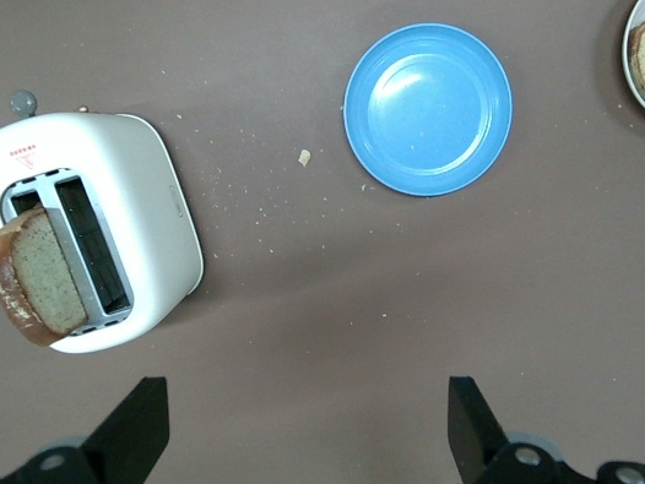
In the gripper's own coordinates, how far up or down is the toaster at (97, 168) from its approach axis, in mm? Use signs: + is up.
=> 74
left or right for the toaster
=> left
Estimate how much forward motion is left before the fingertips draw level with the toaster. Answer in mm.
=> 260
